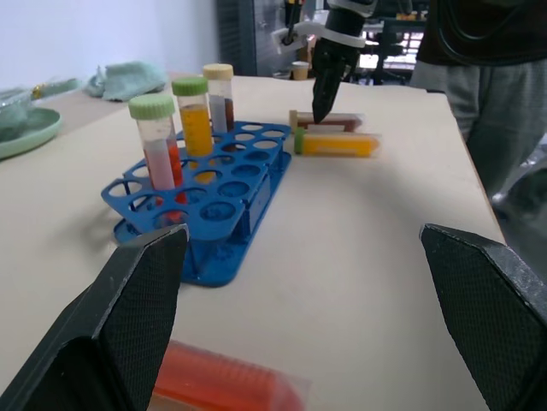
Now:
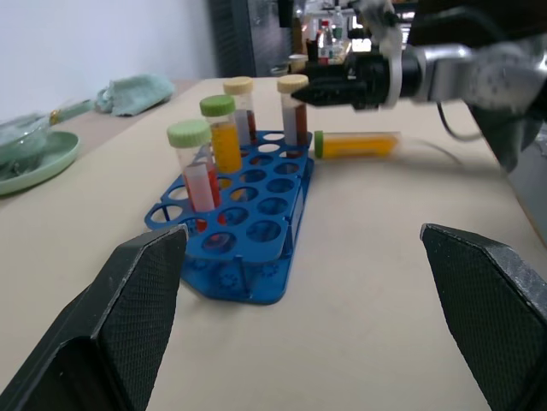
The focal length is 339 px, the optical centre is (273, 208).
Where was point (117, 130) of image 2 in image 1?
[104, 113]
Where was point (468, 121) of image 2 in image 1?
[454, 131]
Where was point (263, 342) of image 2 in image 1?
[201, 324]
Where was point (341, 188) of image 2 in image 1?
[314, 184]
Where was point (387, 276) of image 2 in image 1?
[343, 269]
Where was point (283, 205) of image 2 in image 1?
[244, 189]
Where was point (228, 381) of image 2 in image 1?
hidden
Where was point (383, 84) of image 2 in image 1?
moved
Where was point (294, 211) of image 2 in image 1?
[256, 196]
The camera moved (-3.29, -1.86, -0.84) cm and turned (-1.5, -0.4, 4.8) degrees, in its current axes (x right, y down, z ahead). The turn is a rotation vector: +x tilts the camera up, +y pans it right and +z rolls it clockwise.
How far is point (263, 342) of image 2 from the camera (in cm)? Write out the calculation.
In image 1: (201, 324)
Lens distortion: small
Corrected for the turn = (201, 324) rotated by (1.5, 0.4, -4.8) degrees = (214, 319)
Shift in x = 214 - 263 = -49 px
Pixels from centre = 214 - 273 = -59 px
Depth = (focal length × move right - pixels from centre × move ahead) / shift = (339 × (-3.29) - (-59) × (-0.84)) / (-49) = (-1115.31 - 49.56) / (-49) = -1164.87 / (-49) = 23.8 cm
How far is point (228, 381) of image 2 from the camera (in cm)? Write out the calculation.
In image 1: hidden, so can't triangulate
Estimated depth ≈ 21.2 cm
